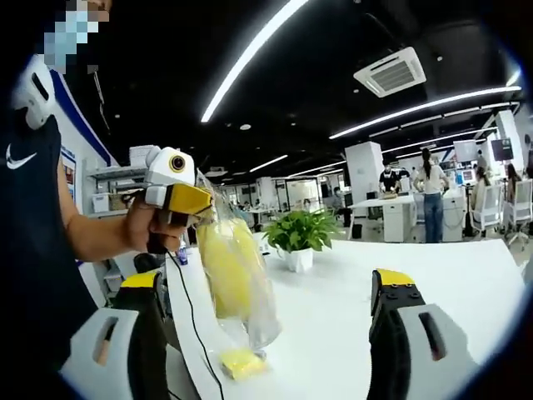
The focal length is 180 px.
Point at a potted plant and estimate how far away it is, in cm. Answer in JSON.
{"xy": [301, 232], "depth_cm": 80.5}
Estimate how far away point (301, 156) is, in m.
5.459
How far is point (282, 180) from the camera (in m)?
5.726
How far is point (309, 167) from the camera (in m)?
5.557
